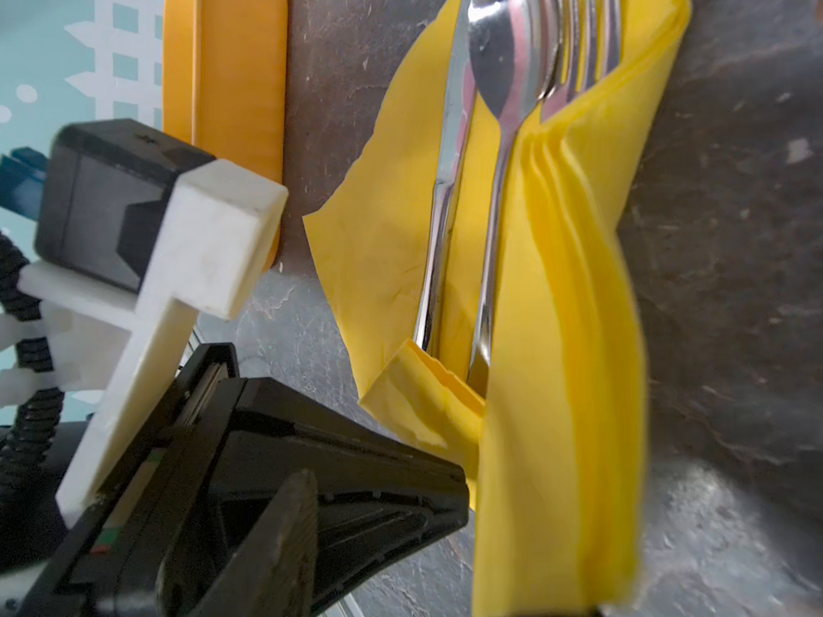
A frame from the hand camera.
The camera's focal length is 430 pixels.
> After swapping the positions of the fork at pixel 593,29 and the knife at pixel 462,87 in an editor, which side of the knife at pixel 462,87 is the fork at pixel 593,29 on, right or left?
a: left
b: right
a
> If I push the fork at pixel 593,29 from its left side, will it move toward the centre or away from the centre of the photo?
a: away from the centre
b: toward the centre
a
